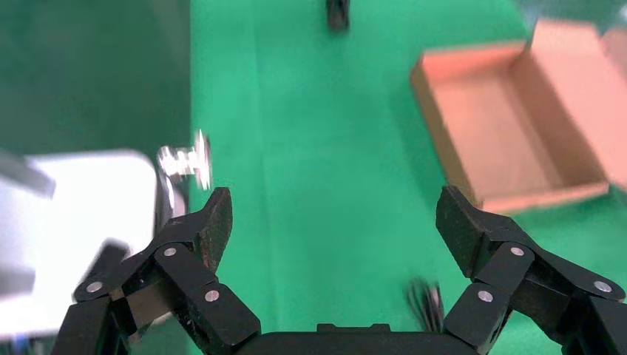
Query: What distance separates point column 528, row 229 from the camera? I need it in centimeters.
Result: 42.4 centimeters.
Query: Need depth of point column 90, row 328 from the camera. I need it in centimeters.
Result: 7.2 centimeters.
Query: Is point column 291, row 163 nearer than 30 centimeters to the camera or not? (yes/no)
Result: No.
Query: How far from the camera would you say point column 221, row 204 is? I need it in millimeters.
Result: 132 millimeters.
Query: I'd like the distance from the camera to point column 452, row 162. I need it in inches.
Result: 17.0 inches.
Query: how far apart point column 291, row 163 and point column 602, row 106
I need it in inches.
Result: 18.0 inches.
